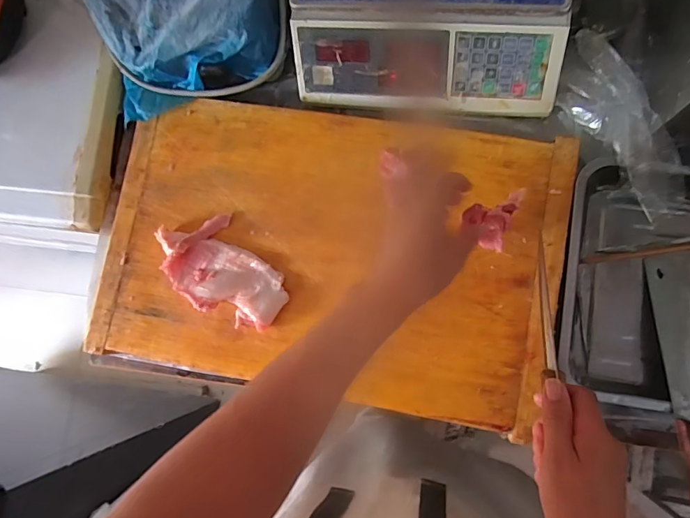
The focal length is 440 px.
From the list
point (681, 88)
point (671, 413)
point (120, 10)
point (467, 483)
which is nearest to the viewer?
point (681, 88)

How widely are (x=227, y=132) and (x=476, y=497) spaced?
61.6 cm

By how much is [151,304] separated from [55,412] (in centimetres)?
136.3

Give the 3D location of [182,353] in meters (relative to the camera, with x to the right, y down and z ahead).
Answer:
(-0.203, 0.120, 0.584)

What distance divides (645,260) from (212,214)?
1.842 feet

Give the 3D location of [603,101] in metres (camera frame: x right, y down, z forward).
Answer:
(0.304, -0.185, 0.487)

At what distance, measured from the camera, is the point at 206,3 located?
543mm

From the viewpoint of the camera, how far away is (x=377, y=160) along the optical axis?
55.9cm

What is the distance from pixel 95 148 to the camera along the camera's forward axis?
0.669 meters

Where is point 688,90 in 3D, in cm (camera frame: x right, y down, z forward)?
(34.6, -17.0, 40.7)

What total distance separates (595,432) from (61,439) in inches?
69.67

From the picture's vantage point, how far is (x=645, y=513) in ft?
3.720

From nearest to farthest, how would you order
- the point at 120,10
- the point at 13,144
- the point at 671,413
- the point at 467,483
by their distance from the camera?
1. the point at 671,413
2. the point at 120,10
3. the point at 467,483
4. the point at 13,144

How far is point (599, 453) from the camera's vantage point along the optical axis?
342mm

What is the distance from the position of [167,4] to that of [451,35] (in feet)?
1.142

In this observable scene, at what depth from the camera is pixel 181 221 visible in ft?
2.019

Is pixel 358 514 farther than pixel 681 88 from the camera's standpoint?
Yes

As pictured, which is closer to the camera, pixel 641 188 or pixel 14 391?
pixel 641 188

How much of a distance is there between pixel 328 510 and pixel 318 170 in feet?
1.365

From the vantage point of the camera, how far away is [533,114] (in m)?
0.546

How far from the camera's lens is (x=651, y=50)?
0.497 metres

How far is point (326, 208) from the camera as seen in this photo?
22.52 inches

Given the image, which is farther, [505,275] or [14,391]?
[14,391]
